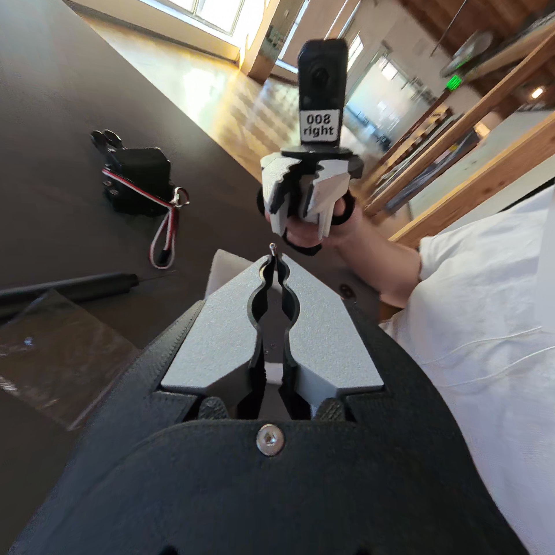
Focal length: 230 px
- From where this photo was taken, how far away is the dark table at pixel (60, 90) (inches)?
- 10.0 in
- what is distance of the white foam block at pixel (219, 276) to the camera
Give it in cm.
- 21.9 cm
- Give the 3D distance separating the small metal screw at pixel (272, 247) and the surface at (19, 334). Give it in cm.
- 15.2 cm
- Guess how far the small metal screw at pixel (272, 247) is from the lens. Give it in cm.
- 14.9 cm
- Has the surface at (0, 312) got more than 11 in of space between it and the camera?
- no
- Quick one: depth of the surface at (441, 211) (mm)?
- 1885 mm
